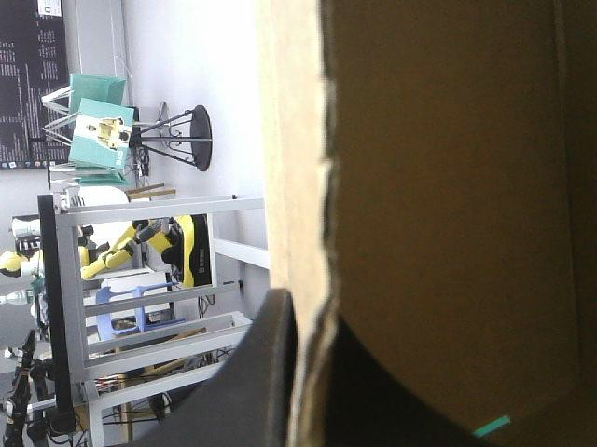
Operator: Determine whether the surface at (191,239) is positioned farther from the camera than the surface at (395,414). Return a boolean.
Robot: True
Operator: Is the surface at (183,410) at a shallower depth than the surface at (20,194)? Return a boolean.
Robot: True
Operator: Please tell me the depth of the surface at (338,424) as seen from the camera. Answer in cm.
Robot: The surface at (338,424) lies at roughly 6.2 cm from the camera.
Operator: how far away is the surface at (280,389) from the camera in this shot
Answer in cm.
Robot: Judging by eye, the surface at (280,389) is 7.3 cm from the camera.
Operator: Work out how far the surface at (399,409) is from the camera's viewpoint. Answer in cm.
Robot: The surface at (399,409) sits 6.7 cm from the camera.
